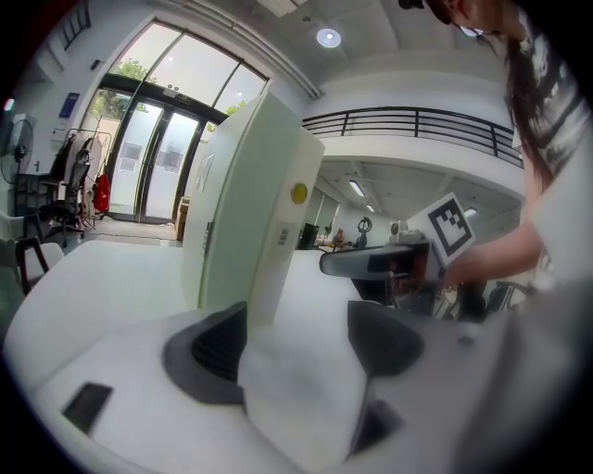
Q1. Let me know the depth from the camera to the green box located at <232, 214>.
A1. It's roughly 129 mm from the lens.

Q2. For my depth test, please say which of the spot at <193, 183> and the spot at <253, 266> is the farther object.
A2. Farther: the spot at <193, 183>

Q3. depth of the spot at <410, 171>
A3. Maybe 2333 mm.

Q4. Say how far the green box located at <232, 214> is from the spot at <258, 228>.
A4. Straight line: 34 mm.

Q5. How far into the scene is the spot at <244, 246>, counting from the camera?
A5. Maybe 148 mm.

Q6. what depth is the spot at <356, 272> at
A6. 136 mm from the camera.

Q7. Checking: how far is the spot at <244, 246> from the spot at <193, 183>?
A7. Somewhere around 3396 mm.

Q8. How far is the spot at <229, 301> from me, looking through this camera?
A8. Somewhere near 155 mm.

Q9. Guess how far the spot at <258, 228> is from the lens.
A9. I'd say 153 mm.

